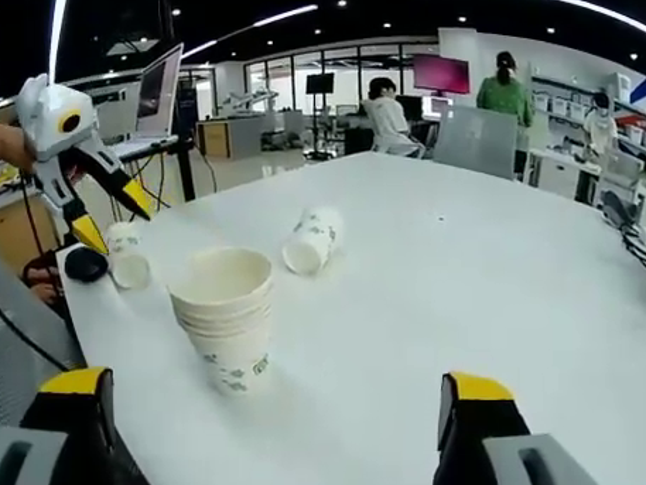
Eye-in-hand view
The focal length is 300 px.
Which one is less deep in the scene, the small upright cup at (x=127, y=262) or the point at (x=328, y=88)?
the small upright cup at (x=127, y=262)
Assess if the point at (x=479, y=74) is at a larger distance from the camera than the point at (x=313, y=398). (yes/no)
yes
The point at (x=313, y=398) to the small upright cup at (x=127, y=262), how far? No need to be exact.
29 cm
